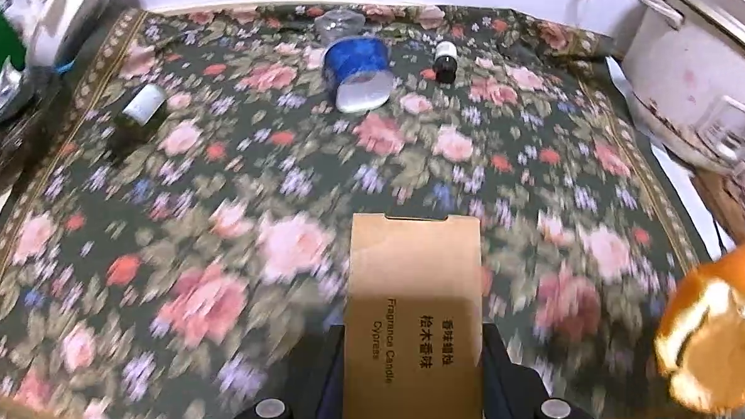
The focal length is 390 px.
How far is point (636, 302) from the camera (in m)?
0.283
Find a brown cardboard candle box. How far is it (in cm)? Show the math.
Location: (417, 318)
Opposite edges: (343, 349), (480, 353)
Span in the image = √((480 - 343)² + (353 - 349)²) = 137 px
True span ≈ 3.9 cm
Distance from the camera = focal length · true span / span in the image = 390 · 3.9 / 137 = 11.1 cm
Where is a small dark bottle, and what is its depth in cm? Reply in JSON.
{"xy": [445, 61], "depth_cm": 41.3}
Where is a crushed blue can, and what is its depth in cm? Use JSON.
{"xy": [355, 76], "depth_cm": 32.0}
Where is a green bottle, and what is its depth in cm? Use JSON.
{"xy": [139, 116], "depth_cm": 27.4}
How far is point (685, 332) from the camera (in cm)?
11.0
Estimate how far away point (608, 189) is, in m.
0.360
